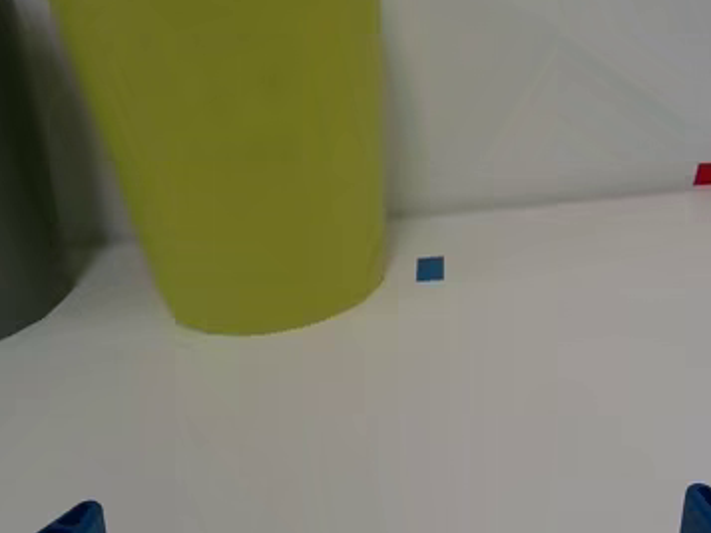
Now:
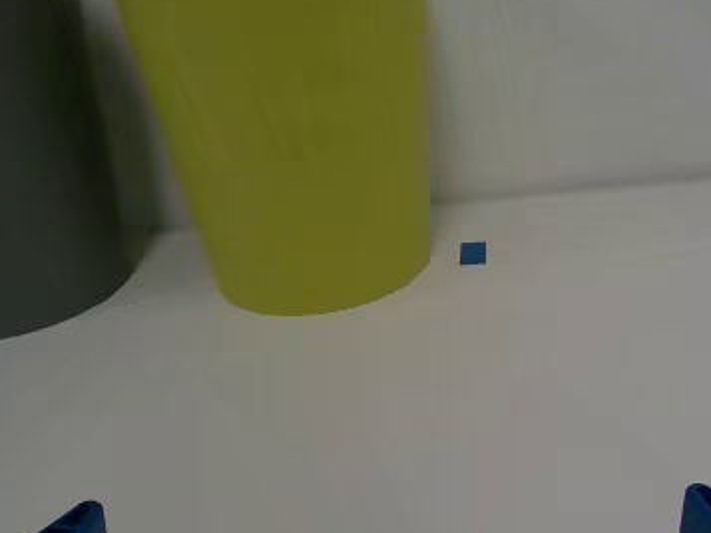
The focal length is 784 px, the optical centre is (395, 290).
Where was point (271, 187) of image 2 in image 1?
[219, 199]
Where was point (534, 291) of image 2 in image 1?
[495, 307]
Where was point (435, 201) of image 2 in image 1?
[391, 214]
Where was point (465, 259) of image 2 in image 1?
[421, 275]
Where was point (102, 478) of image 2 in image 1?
[32, 514]
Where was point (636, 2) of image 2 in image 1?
[595, 13]
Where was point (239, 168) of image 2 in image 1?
[185, 177]
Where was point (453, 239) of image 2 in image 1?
[408, 255]
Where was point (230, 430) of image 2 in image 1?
[173, 459]
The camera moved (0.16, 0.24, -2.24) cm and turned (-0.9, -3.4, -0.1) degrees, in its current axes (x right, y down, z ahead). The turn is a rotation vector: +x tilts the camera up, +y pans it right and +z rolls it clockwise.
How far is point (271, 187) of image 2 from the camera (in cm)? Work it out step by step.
Same point in image 1: (219, 199)
Lens distortion: small
Corrected for the turn = (219, 199) rotated by (0.9, 3.4, 0.1) degrees = (267, 187)
Disparity in x = 267 − 271 = -4 px, too small to triangulate
Estimated depth ≈ 47.0 cm
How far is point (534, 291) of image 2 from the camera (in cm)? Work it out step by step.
Same point in image 1: (495, 307)
Lens distortion: small
Corrected for the turn = (495, 307) rotated by (0.9, 3.4, 0.1) degrees = (543, 295)
Disparity in x = 543 − 534 = 9 px, too small to triangulate
Estimated depth ≈ 50.5 cm
